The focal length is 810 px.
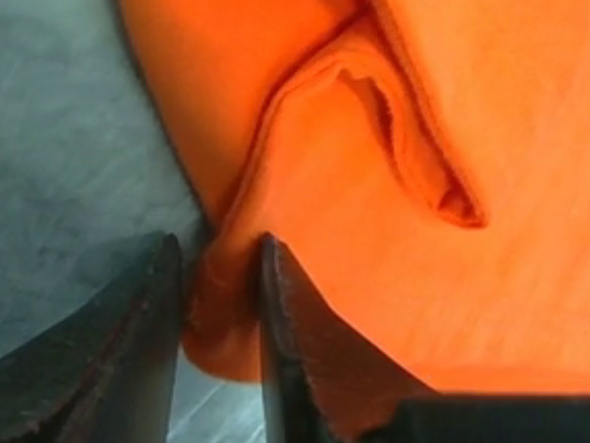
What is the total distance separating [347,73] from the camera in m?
0.148

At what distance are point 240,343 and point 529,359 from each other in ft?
0.334

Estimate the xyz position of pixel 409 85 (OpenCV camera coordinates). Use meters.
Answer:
(0.021, -0.025, 0.151)

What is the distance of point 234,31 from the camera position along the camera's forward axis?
130 mm

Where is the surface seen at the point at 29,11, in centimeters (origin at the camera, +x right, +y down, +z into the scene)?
(-4.0, -3.2, 11.8)

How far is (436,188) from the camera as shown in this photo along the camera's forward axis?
0.176m

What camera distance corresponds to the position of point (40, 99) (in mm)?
125

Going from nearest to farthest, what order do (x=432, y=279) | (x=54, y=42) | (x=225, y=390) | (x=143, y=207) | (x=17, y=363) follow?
(x=17, y=363)
(x=54, y=42)
(x=143, y=207)
(x=225, y=390)
(x=432, y=279)

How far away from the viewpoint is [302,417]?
0.258 ft

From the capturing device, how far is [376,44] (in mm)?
144

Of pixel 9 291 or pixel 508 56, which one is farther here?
pixel 508 56

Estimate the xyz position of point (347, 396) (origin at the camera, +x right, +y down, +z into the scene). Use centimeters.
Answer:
(0.5, 1.7, 8.1)

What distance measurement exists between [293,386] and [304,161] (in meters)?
0.073

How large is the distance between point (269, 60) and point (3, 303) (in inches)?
2.39

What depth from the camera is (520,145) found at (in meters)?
0.178

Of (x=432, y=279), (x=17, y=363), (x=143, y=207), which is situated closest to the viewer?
(x=17, y=363)

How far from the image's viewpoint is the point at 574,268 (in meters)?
0.229

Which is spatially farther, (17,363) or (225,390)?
(225,390)

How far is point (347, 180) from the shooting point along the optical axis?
6.44 inches

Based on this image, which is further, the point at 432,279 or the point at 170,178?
the point at 432,279

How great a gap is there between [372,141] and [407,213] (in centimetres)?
2.4

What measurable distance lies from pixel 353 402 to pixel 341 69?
80 millimetres

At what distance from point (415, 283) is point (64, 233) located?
0.088 meters
